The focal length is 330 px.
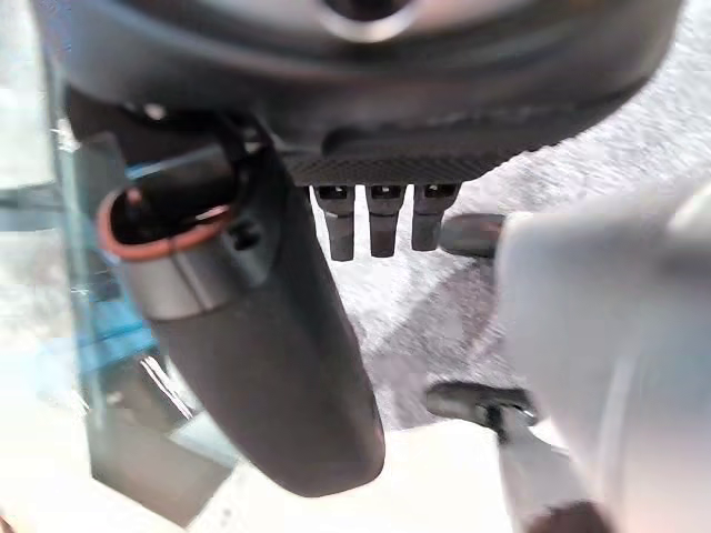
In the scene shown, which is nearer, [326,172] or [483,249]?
[326,172]

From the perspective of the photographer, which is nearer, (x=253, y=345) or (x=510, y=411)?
(x=253, y=345)

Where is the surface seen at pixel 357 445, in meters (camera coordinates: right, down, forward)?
(0.001, 0.042, 0.084)

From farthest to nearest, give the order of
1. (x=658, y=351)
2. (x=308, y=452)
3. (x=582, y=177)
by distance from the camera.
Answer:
1. (x=582, y=177)
2. (x=658, y=351)
3. (x=308, y=452)

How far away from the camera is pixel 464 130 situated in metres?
0.060

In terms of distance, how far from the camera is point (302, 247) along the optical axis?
0.061 metres

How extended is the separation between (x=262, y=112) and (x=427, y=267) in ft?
1.706

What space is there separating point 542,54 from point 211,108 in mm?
48

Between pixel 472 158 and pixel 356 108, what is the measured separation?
1.56 inches

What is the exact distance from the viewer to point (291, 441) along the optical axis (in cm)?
7.3

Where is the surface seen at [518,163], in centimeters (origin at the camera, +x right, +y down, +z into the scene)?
(24.2, -16.8, 49.6)

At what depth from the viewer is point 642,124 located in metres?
0.449

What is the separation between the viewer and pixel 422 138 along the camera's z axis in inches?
2.43

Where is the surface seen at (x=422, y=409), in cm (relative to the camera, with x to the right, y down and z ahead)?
(12.2, 23.4, 59.7)

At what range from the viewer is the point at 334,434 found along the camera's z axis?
77 mm

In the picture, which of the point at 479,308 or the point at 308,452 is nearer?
the point at 308,452

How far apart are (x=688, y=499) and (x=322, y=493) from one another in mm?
156

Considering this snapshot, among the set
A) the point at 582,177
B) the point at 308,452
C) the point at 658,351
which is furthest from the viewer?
the point at 582,177

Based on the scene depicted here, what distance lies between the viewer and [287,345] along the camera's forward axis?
0.200 feet

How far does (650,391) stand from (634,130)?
464 millimetres

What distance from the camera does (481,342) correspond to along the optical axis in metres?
0.550

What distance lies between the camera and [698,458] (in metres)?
0.128

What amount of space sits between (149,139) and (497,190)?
1.755 feet
